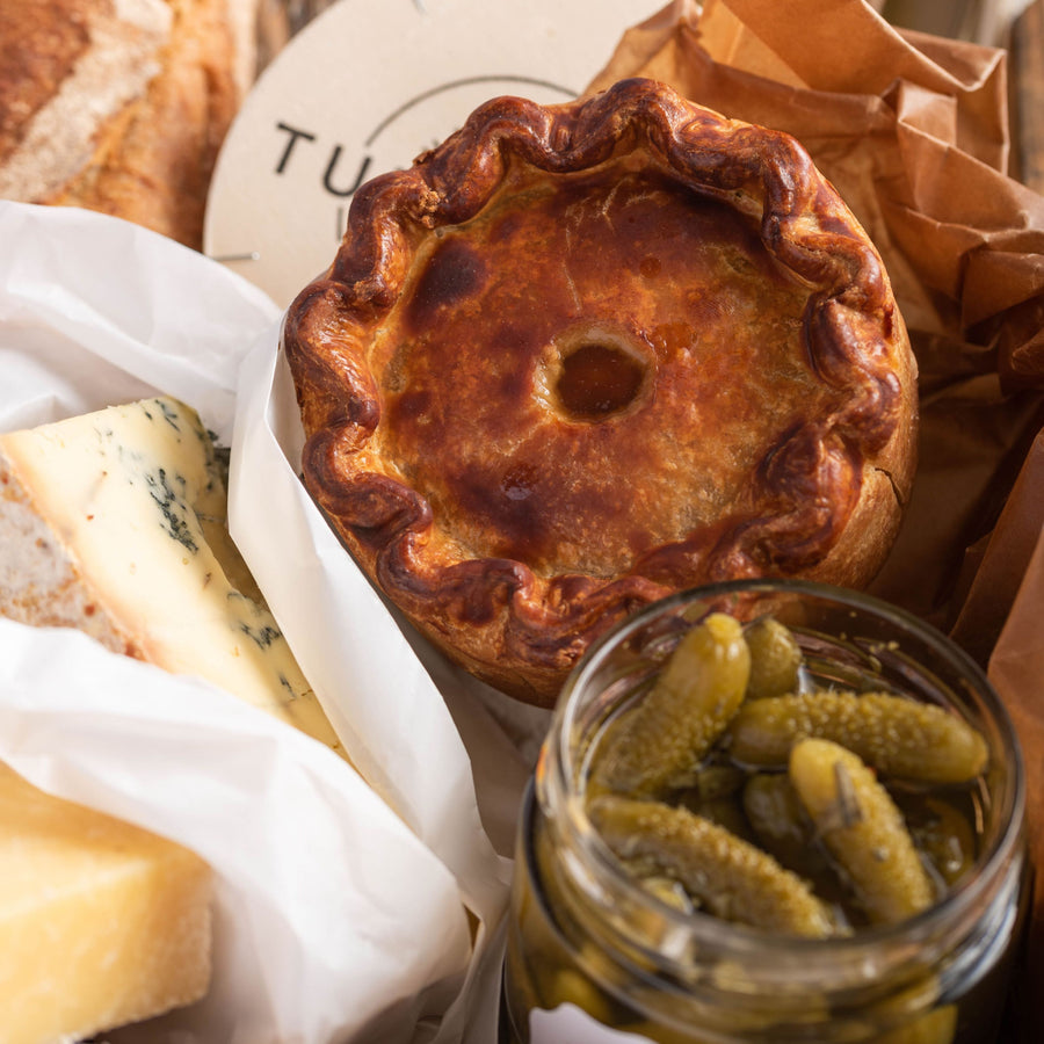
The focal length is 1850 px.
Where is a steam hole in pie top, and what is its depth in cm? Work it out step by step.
Position in the image: (599, 379)
Endpoints: (558, 398), (643, 361)
Span in pixels = √((643 - 558)² + (398 - 361)²) = 93 px
Physical span ≈ 1.7 cm
Distance from the camera = focal length · physical span / span in pixels = 1850 · 1.7 / 93 = 33.8 cm
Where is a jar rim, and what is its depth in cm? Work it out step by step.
Position in the image: (759, 937)
Endpoints: (553, 725), (1013, 854)
Span in pixels = √((1013 - 553)² + (854 - 725)²) = 478 px
Physical span ≈ 6.6 cm
Distance from the camera = focal length · physical span / span in pixels = 1850 · 6.6 / 478 = 25.5 cm
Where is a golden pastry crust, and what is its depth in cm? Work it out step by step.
Position in the image: (599, 377)
Endpoints: (306, 442), (896, 312)
Span in pixels = √((896 - 306)² + (442 - 312)²) = 604 px
Physical span ≈ 11.3 cm
Distance from the camera = focal length · physical span / span in pixels = 1850 · 11.3 / 604 = 34.6 cm
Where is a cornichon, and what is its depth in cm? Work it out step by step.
Position in the image: (862, 734)
Endpoints: (734, 718), (985, 746)
Span in pixels = √((985 - 734)² + (746 - 718)²) = 253 px
Physical span ≈ 3.7 cm
Distance from the camera = focal length · physical span / span in pixels = 1850 · 3.7 / 253 = 27.1 cm
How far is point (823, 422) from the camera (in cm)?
32.6
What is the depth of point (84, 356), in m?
0.403
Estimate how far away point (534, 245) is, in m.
0.360
